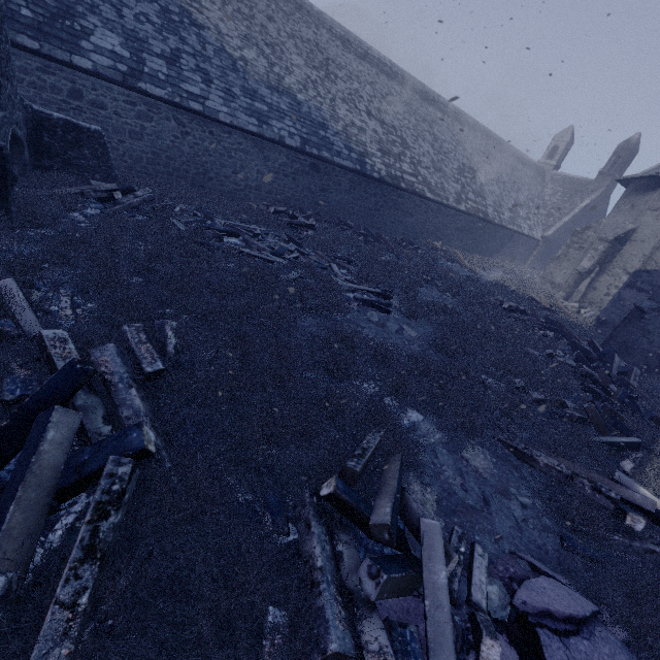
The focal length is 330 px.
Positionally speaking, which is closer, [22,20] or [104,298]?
[104,298]

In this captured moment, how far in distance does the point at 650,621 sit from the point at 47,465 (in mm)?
5384

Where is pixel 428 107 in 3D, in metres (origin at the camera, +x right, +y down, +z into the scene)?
(6.60, -14.90, 22.12)

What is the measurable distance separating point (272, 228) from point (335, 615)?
36.7 feet

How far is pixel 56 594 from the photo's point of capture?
1.81 m

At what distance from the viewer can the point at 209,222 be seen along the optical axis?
10.2 meters

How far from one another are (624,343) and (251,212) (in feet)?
44.0

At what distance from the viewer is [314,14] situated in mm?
16672

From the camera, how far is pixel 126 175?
10164mm

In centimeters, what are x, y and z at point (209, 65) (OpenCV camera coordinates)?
(-433, -953, 1189)

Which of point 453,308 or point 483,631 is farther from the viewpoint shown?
point 453,308

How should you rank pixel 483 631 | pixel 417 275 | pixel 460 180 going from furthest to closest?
pixel 460 180, pixel 417 275, pixel 483 631

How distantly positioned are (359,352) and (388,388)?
98 cm

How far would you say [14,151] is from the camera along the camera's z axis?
7297 millimetres

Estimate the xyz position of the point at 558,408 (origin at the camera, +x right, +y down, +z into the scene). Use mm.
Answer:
(4445, 1535, 6422)

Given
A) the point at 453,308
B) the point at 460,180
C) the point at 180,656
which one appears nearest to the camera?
the point at 180,656

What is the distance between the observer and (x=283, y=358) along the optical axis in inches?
197

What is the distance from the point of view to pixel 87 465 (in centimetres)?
246

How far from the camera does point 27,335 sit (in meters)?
3.62

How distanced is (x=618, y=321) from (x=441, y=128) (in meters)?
16.5

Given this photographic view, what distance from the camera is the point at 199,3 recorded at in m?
12.3

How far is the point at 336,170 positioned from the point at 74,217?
11.3m

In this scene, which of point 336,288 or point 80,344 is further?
point 336,288
